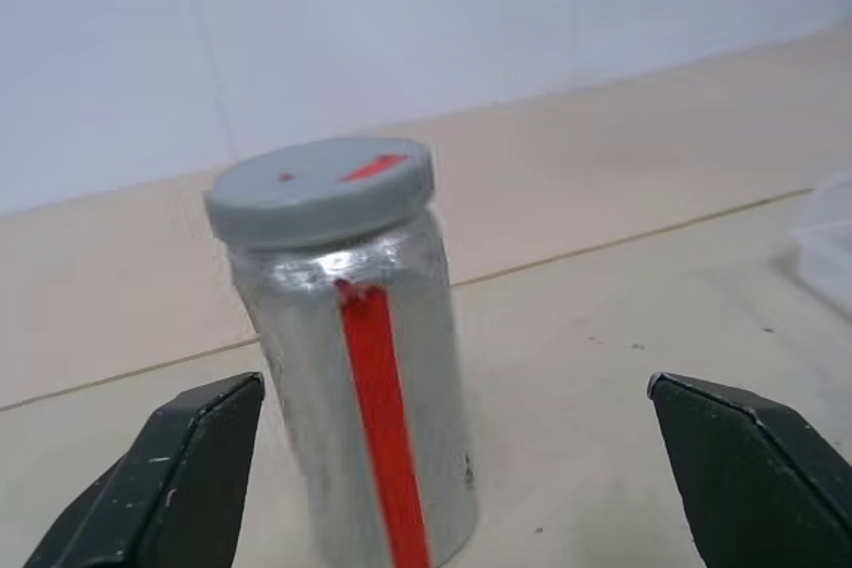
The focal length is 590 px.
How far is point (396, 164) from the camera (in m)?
0.113
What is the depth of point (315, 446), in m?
0.133
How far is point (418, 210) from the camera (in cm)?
10.9
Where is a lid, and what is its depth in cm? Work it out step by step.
Location: (318, 192)
Endpoints: (210, 216), (432, 167)
Size in the image = √((432 - 210)² + (216 - 167)²) = 227 px
Real size ≈ 4.4 cm
Distance from the camera = focal length · real size / size in the image = 590 · 4.4 / 227 = 11.4 cm
